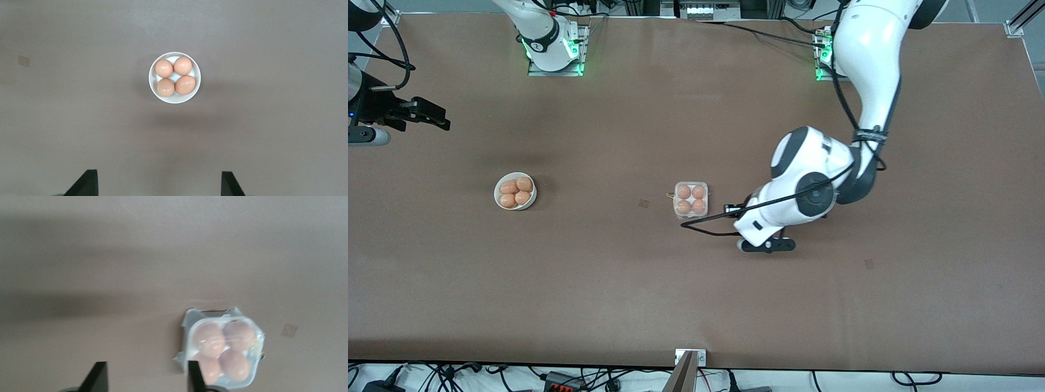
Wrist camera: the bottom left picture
How far does the hand have to reach forward to get level with the box located at column 226, row 350 in inches? No need to be exact. Write numbers in words. seven inches
Which way should the end effector shift to line up with the box located at column 226, row 350, left or right? right
